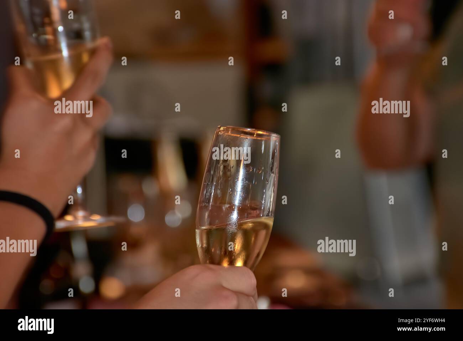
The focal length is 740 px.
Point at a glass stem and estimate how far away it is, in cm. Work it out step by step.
Position in the image: (78, 201)
Edge pixels: (78, 215), (80, 181)
Size in the image = √((80 − 78)² + (215 − 181)²) = 34 px
True size ≈ 3.4 cm
Depth = focal length × true size / size in the image = 740 × 3.4 / 34 = 74.0 cm
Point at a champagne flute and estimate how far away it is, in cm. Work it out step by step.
Position in the image: (237, 197)
Edge pixels: (226, 265), (248, 129)
Size in the image = √((248 − 226)² + (265 − 129)²) = 138 px
True size ≈ 10.9 cm
Depth = focal length × true size / size in the image = 740 × 10.9 / 138 = 58.4 cm
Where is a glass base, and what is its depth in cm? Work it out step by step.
Position in the image: (85, 222)
Edge pixels: (55, 223), (125, 219)
Size in the image = √((125 − 55)² + (223 − 219)²) = 70 px
True size ≈ 6.3 cm
Depth = focal length × true size / size in the image = 740 × 6.3 / 70 = 66.6 cm
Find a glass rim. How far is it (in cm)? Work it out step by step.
Position in the image: (251, 130)
Edge pixels: (217, 126), (279, 135)
Size in the image = √((279 − 217)² + (135 − 126)²) = 63 px
True size ≈ 4.9 cm
Depth = focal length × true size / size in the image = 740 × 4.9 / 63 = 57.6 cm
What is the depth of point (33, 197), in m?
0.60
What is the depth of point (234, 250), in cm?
57.9
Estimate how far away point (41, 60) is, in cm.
65.0
